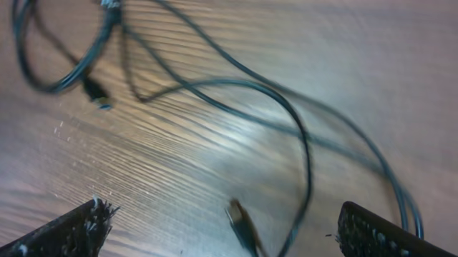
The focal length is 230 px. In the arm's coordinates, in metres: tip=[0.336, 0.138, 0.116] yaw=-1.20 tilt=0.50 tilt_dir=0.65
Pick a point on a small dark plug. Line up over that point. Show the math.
Small dark plug: pixel (99, 96)
Where the gripper would land: (247, 171)
Offset right in the image ≈ -0.162 m
Offset up in the image ≈ 0.076 m
Image right, in the arm's axes = (cos(yaw), sin(yaw)) = (cos(-1.20), sin(-1.20)) = (0.362, -0.932)
Image up, in the arm's axes = (-sin(yaw), cos(yaw)) = (0.932, 0.362)
Move = offset right × image right + offset up × image up = -0.162 × (0.362, -0.932) + 0.076 × (0.932, 0.362) = (0.012, 0.178) m
New position = tip + move = (0.336, 0.138) + (0.012, 0.178) = (0.348, 0.316) m
Length of the move = √(0.012² + 0.178²) = 0.178 m
Already lined up (within 0.02 m)? 0.178 ≥ 0.02, so no
